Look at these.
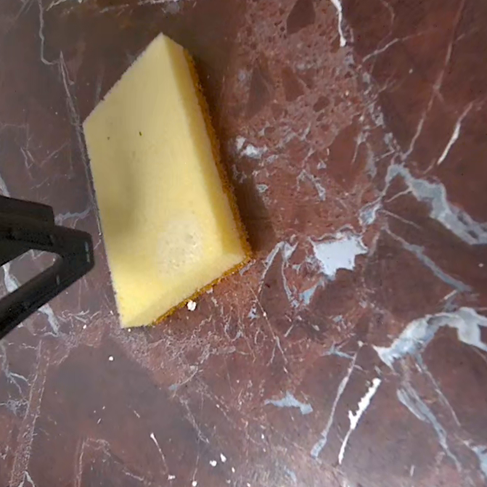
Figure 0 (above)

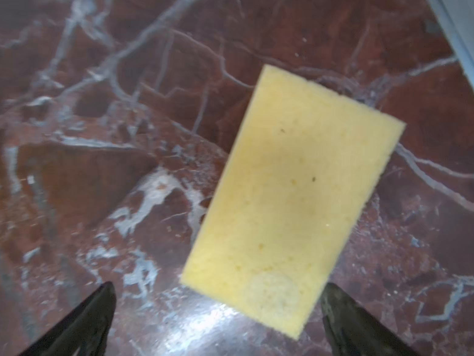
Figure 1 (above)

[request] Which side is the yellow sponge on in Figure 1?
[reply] right
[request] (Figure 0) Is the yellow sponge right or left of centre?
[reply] left
